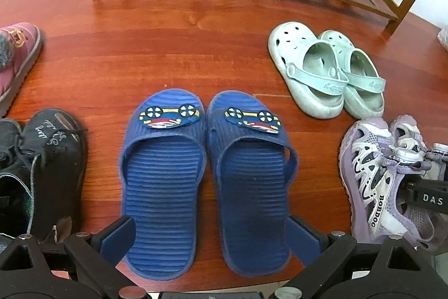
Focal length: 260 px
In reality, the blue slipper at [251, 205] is 3 in wide.
